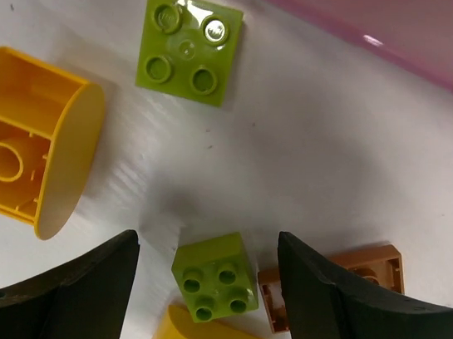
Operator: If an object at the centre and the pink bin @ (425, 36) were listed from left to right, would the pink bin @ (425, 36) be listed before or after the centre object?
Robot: After.
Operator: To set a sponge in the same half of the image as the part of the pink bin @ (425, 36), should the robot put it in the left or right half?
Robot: Right.
